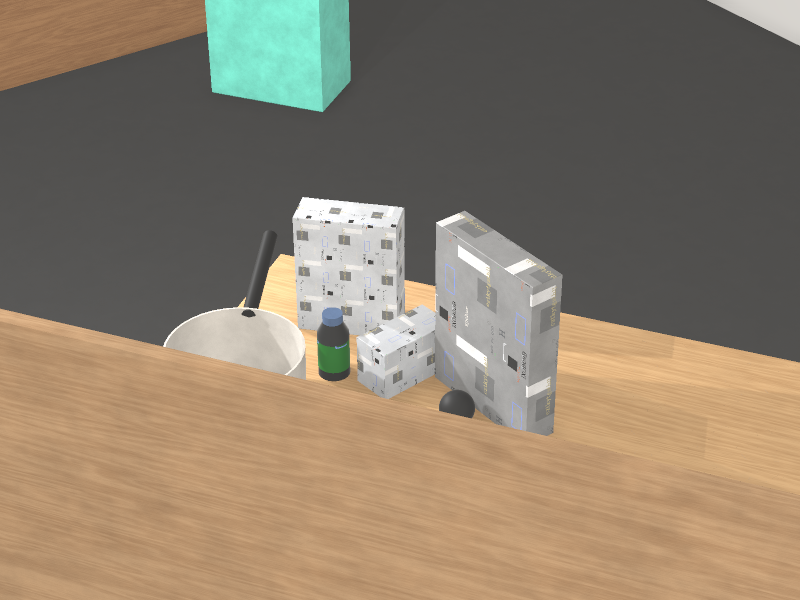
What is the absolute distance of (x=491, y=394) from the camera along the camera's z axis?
2.371 metres

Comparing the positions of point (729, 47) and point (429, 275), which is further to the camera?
point (729, 47)

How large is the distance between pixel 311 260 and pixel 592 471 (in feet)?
3.294

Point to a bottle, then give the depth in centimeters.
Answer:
(333, 346), 244.0 centimeters

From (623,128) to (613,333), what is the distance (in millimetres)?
2511

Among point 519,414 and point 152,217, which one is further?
point 152,217

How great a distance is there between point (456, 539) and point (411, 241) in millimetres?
2821

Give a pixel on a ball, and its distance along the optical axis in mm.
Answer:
(457, 403), 2356 mm

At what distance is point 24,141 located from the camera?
495.3 cm

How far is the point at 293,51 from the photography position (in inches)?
197.06

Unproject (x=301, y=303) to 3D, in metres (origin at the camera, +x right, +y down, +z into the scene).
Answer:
(-0.150, 0.005, 2.559)

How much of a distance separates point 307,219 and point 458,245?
0.905ft

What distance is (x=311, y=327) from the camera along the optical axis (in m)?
2.580

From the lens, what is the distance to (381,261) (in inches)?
97.83

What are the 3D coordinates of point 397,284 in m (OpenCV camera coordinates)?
(-0.004, -0.023, 2.511)

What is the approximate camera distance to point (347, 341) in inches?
96.51

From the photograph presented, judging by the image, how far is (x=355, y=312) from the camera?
254.7cm

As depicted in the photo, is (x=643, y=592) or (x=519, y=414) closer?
(x=643, y=592)

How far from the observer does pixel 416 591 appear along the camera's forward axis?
5.768ft
